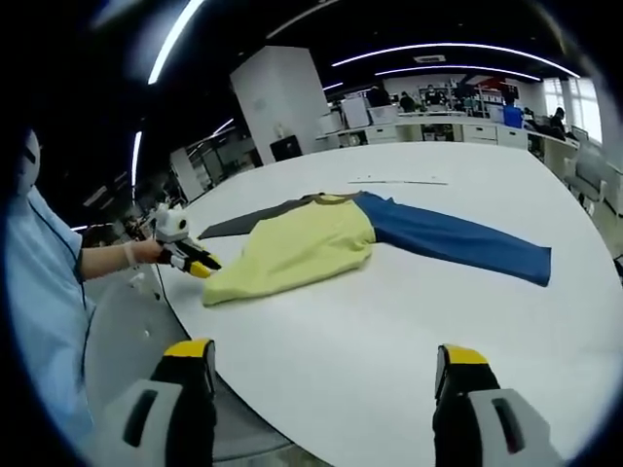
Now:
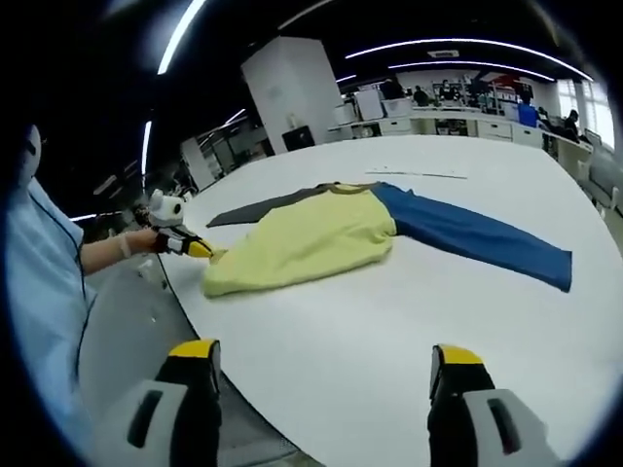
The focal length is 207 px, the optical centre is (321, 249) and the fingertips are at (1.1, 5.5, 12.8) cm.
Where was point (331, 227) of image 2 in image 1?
[315, 237]
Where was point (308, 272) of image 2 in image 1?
[294, 280]
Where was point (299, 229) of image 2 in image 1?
[285, 239]
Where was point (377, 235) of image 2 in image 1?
[357, 243]
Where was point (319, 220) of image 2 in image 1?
[304, 230]
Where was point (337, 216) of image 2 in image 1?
[321, 226]
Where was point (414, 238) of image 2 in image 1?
[392, 245]
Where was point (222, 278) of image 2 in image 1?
[218, 287]
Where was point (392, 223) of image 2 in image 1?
[372, 231]
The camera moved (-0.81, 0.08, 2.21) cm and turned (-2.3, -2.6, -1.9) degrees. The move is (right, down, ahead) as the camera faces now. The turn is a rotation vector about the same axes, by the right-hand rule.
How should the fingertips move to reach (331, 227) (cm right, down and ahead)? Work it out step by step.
Match in image 1: (315, 237)
Lens distortion: small
Corrected for the turn = (315, 237) rotated by (2.3, 2.6, 1.9) degrees = (325, 229)
Disparity in x = 325 − 331 = -6 px, too small to triangulate
Depth by eye ≈ 33.2 cm
Right of the camera = (x − centre x) × depth ÷ focal length = (331 − 321) × 33.2 ÷ 207 = 1.6 cm
Down from the camera = (y − centre y) × depth ÷ focal length = (227 − 249) × 33.2 ÷ 207 = -3.5 cm
From the fingertips = (right, down, depth) − fingertips = (1.6, -3.5, 33.2) − (1.1, 5.5, 12.8) = (0.5, -9.0, 20.4) cm
Between the fingers? no
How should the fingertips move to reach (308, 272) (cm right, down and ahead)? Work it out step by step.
Match in image 1: (294, 280)
Lens distortion: small
Corrected for the turn = (294, 280) rotated by (2.3, 2.6, 1.9) degrees = (303, 271)
Disparity in x = 303 − 308 = -5 px, too small to triangulate
Depth by eye ≈ 27.4 cm
Right of the camera = (x − centre x) × depth ÷ focal length = (308 − 321) × 27.4 ÷ 207 = -1.7 cm
Down from the camera = (y − centre y) × depth ÷ focal length = (272 − 249) × 27.4 ÷ 207 = 3.0 cm
From the fingertips = (right, down, depth) − fingertips = (-1.7, 3.0, 27.4) − (1.1, 5.5, 12.8) = (-2.8, -2.5, 14.6) cm
Between the fingers? no
